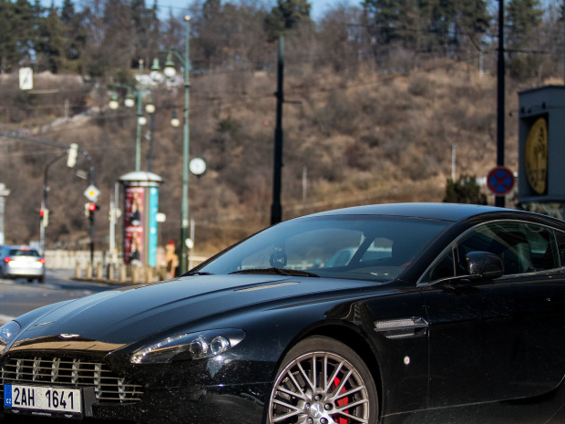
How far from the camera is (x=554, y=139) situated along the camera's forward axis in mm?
32773

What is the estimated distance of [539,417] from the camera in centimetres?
687

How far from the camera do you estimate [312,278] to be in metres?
6.60

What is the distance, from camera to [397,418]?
20.2 ft

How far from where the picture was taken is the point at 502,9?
106 ft

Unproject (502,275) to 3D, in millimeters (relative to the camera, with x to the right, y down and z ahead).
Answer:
(1247, 363, 6865)

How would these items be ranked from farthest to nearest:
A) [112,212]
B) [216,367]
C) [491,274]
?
[112,212]
[491,274]
[216,367]

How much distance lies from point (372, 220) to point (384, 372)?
1.32m

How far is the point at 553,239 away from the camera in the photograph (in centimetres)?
743

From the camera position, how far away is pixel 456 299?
656 centimetres

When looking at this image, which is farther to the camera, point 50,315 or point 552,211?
point 552,211

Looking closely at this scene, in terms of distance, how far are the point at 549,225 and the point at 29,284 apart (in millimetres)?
35409

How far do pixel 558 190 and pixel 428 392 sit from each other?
27.5 m

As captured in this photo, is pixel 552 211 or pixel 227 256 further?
pixel 552 211

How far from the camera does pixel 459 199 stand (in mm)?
68283

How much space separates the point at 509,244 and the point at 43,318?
278cm

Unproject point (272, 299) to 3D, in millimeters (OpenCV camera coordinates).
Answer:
(-54, 442, 6024)

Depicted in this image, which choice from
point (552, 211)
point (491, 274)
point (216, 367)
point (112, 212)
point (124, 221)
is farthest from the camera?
point (112, 212)

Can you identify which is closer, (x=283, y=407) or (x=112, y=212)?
(x=283, y=407)

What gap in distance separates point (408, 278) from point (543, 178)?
27.5 metres

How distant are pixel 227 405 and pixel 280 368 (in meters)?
0.34

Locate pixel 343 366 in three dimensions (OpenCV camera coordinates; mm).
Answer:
(302, 771, 5984)

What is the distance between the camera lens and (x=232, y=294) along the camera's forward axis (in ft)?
20.3
